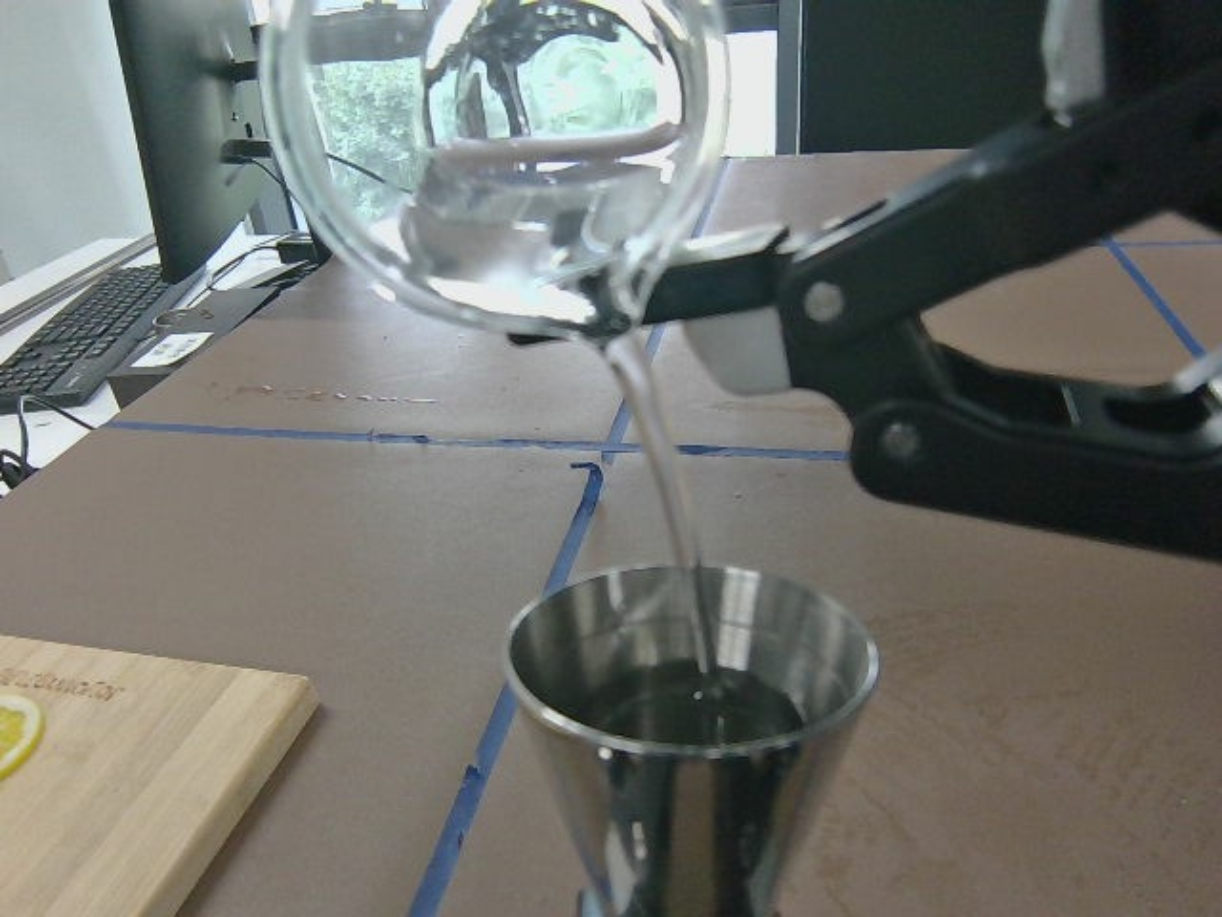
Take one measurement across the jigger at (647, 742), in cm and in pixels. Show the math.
True span: about 5.7 cm
Opposite edges: (533, 742), (846, 742)
Span in pixels = 846 - 533 = 313 px
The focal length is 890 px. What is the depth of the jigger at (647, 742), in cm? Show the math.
Distance = focal length * true span / span in pixels = 890 * 5.7 / 313 = 16.2 cm
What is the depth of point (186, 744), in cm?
37.1
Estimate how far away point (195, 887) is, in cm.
33.3
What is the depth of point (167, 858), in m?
0.324
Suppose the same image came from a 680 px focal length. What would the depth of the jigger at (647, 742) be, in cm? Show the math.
Distance = focal length * true span / span in pixels = 680 * 5.7 / 313 = 12.4 cm
